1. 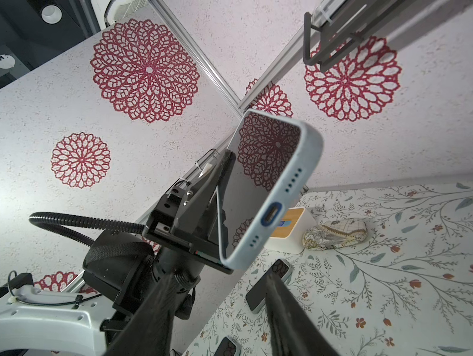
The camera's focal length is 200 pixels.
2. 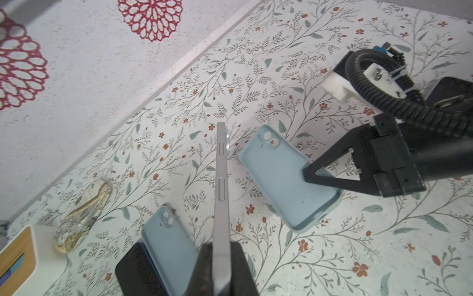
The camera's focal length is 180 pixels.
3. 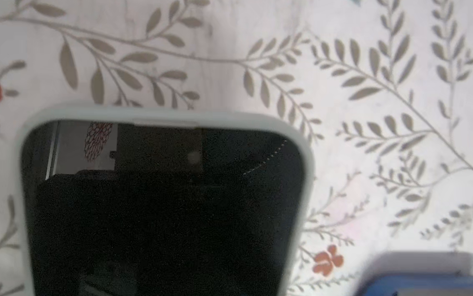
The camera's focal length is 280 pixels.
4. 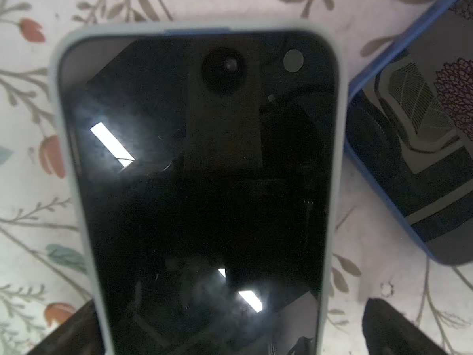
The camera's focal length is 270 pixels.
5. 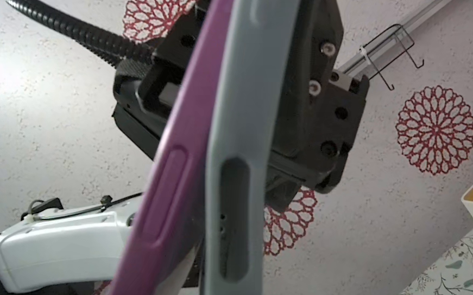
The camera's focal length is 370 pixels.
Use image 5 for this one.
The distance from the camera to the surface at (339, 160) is 17.3 centimetres.
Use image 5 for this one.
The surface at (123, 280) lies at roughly 7.8 centimetres from the camera.
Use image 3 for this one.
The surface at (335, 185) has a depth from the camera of 12.2 centimetres.
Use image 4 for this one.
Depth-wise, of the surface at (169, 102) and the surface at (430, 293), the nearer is the surface at (169, 102).
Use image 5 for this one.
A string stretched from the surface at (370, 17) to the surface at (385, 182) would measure 31.3 centimetres.
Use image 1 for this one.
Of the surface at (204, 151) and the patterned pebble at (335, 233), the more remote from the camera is the surface at (204, 151).
